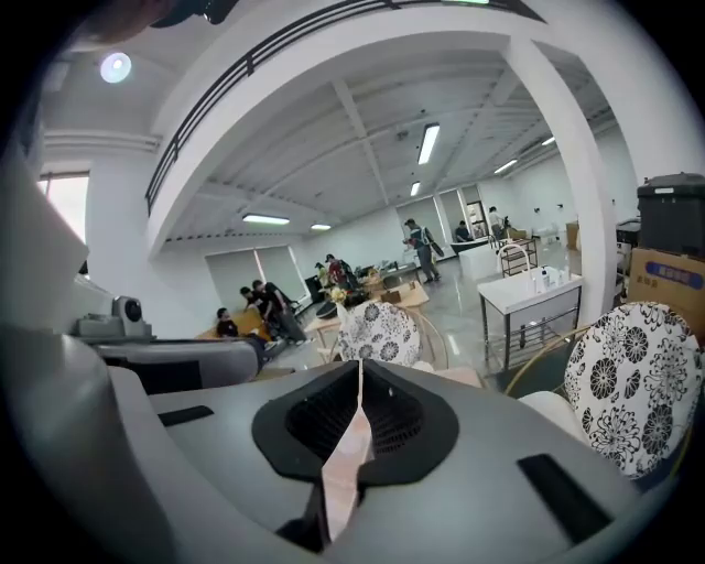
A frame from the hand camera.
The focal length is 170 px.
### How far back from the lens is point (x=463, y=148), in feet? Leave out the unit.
8.0

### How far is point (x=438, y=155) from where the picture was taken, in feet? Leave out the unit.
9.6

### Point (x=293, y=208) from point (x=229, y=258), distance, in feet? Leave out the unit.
6.6

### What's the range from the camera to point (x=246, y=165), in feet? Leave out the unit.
5.2

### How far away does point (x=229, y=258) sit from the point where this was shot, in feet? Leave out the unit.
11.3

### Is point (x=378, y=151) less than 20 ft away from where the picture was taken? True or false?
true

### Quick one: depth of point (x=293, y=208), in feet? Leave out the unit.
11.3

